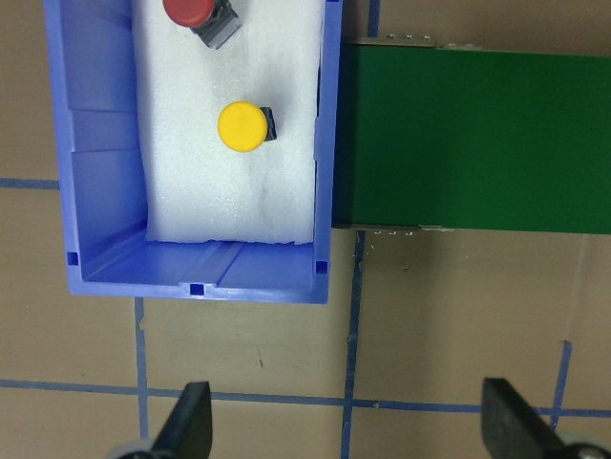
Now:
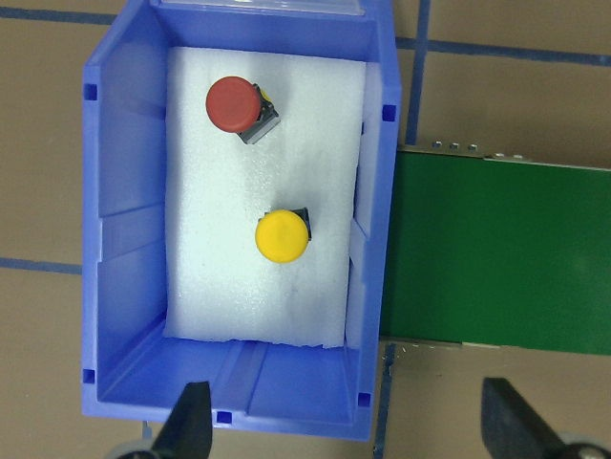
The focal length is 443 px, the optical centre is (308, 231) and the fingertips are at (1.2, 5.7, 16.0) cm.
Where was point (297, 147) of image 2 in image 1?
[259, 51]
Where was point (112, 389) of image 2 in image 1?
[96, 273]
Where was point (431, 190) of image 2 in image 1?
[385, 81]
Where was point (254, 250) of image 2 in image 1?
[222, 150]
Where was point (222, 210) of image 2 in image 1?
[192, 117]
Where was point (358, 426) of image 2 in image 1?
[317, 290]
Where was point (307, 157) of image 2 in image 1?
[270, 60]
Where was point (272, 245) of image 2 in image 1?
[233, 133]
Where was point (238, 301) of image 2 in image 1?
[212, 203]
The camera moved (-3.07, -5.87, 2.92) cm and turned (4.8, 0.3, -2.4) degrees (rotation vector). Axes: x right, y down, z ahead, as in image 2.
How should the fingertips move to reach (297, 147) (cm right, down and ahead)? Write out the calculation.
Match in image 1: (259, 51)
Lens distortion: small
Without the rotation = (259, 51) rotated by (-4.8, -0.3, 2.4) degrees = (265, 91)
Shift in y = 91 − 147 = -56 px
Pixels from centre = 91 − 231 = -140 px
Depth = (focal length × move down − pixels from centre × move ahead) / shift = (443 × (-5.87) − (-140) × 2.92) / (-56) = (-2600.41 − (-408.8)) / (-56) = -2191.61 / (-56) = 39.1 cm
Right of the camera = (x − centre x) × depth / focal length = (297 − 308) × 39.1 / 443 = -1.0 cm
Down from the camera = (y − centre y) × depth / focal length = (147 − 231) × 39.1 / 443 = -7.4 cm
Offset = (right, down, depth) − fingertips = (-1.0, -7.4, 39.1) − (1.2, 5.7, 16.0) = (-2.2, -13.1, 23.1) cm
Between the fingers? no
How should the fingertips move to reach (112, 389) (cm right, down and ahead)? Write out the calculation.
Match in image 1: (96, 273)
Lens distortion: small
Without the rotation = (96, 273) rotated by (-4.8, -0.3, 2.4) degrees = (88, 302)
Shift in y = 302 − 389 = -87 px
Pixels from centre = 302 − 231 = 71 px
Depth = (focal length × move down − pixels from centre × move ahead) / shift = (443 × (-5.87) − 71 × 2.92) / (-87) = (-2600.41 − 207.32) / (-87) = -2807.73 / (-87) = 32.3 cm
Right of the camera = (x − centre x) × depth / focal length = (112 − 308) × 32.3 / 443 = -14.3 cm
Down from the camera = (y − centre y) × depth / focal length = (389 − 231) × 32.3 / 443 = 11.5 cm
Offset = (right, down, depth) − fingertips = (-14.3, 11.5, 32.3) − (1.2, 5.7, 16.0) = (-15.5, 5.8, 16.3) cm
Between the fingers? no
